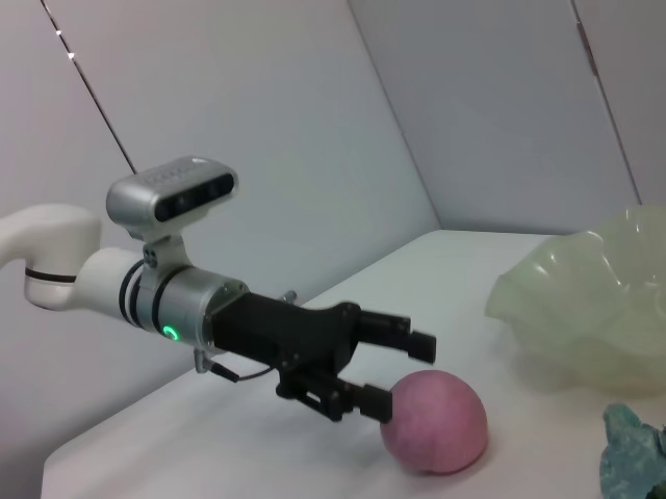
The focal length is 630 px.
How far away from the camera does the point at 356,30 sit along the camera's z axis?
894 millimetres

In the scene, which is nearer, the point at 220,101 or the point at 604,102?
the point at 604,102

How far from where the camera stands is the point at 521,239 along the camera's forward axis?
752 mm

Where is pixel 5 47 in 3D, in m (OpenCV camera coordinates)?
(-0.382, -0.233, 0.727)

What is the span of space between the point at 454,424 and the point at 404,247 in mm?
548

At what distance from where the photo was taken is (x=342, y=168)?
90.8 cm

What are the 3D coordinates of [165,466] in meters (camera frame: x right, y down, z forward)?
(-0.161, 0.199, 0.587)

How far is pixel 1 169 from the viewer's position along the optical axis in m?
0.734

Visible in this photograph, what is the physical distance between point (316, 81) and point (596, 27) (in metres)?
0.431

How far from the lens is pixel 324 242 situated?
90.7cm

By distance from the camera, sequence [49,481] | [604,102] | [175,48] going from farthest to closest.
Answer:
[175,48] → [49,481] → [604,102]

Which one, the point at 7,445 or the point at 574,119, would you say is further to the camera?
the point at 7,445

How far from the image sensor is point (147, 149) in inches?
31.48

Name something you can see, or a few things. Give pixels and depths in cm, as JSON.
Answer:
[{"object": "peach", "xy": [437, 421], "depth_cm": 39.3}]

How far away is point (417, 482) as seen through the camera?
0.408m

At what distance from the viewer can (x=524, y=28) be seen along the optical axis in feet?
1.983

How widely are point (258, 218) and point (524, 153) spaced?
36.2 cm

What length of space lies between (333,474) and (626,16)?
0.417m
